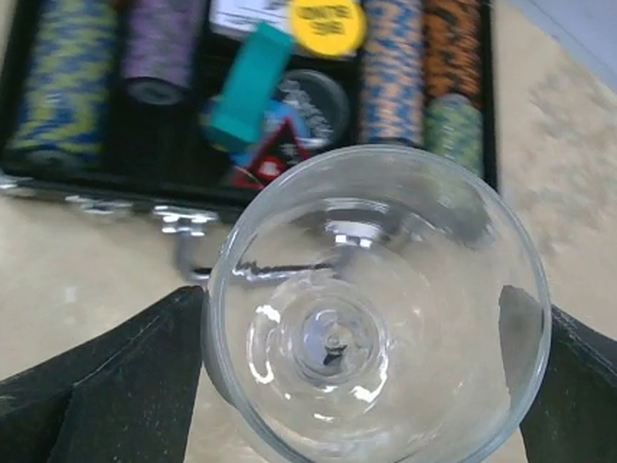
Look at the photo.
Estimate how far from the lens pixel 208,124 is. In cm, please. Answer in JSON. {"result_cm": 32.9}
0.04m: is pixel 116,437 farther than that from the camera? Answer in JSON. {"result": true}
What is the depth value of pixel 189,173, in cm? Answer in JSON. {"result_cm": 33.7}
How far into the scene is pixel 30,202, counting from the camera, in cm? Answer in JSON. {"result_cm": 32.6}
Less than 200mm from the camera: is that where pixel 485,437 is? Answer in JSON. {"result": true}
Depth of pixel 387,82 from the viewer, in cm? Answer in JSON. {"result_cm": 35.2}
